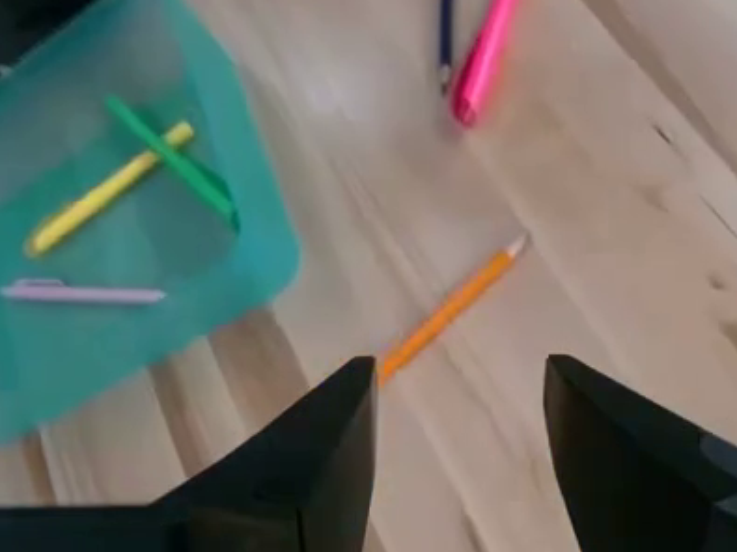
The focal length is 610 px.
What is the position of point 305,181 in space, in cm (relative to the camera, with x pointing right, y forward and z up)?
(-3.6, 34.9, 5.4)

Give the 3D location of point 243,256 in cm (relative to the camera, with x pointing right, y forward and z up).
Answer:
(-5.9, 29.4, 0.9)

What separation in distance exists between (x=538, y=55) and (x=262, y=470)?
11.68 inches

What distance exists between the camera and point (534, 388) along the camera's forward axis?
271 millimetres

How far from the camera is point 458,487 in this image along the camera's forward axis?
27.6cm

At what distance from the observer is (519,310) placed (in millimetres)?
282

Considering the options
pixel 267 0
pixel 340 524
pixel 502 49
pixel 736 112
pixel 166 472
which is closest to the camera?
pixel 340 524

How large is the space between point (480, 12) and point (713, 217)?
0.17 metres

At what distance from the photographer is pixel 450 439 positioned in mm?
282

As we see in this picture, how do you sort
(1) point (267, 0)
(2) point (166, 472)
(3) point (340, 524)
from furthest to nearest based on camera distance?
(1) point (267, 0) → (2) point (166, 472) → (3) point (340, 524)

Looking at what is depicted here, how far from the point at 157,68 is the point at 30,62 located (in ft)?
0.23

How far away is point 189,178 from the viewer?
1.156 feet

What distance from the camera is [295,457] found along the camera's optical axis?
0.07 metres

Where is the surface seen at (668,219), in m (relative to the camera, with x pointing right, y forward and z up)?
(0.136, 0.264, 0.026)

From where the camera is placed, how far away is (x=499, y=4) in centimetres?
31.5

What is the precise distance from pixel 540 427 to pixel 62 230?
12.67 inches

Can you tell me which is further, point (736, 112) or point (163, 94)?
point (163, 94)

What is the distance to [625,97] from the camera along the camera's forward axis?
285 mm

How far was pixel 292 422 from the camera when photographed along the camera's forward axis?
7.7 centimetres

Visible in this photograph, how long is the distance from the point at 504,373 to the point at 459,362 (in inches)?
0.88

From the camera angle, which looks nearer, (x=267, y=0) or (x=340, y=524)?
(x=340, y=524)

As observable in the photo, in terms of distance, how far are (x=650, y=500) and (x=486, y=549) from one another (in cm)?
22.0

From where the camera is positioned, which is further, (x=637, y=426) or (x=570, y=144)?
(x=570, y=144)
